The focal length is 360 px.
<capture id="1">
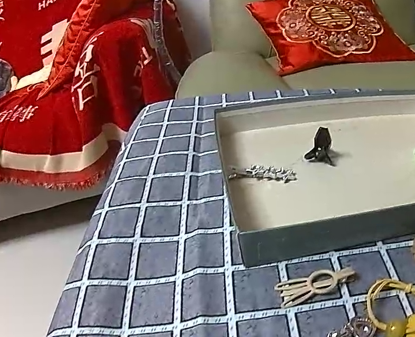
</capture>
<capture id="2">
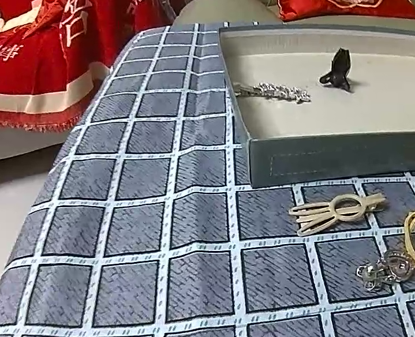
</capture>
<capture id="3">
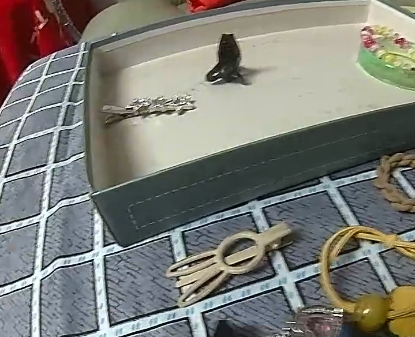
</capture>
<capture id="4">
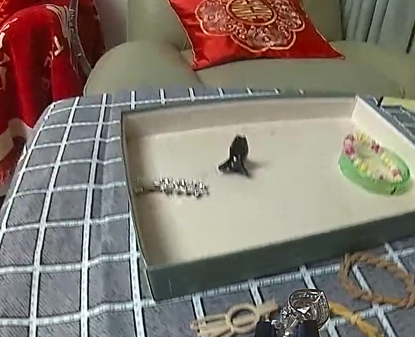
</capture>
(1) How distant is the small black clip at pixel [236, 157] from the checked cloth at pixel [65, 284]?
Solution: 17.7 cm.
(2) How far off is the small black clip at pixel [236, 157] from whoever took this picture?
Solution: 31.5 cm.
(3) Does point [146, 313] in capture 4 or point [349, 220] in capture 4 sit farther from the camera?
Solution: Point [349, 220] in capture 4.
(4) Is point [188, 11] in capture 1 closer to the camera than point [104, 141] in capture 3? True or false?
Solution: False.
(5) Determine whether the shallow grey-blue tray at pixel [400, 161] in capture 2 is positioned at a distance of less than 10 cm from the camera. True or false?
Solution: False.
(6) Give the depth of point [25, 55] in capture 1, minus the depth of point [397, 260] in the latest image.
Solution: 111.2 cm.
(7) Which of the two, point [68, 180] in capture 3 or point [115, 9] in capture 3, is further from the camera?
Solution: Point [115, 9] in capture 3.
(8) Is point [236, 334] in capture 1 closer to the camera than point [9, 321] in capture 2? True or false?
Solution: False.
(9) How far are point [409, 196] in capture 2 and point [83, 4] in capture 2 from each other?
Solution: 82.0 cm.
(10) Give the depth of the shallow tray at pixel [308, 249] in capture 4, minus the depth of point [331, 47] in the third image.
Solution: -6.5 cm.
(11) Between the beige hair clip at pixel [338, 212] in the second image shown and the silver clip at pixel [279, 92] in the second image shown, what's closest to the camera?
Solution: The beige hair clip.
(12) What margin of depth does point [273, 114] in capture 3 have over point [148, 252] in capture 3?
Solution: 5.9 cm.
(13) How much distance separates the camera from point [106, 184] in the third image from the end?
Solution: 23.1 cm.
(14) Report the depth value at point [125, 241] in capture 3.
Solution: 16.0 cm.
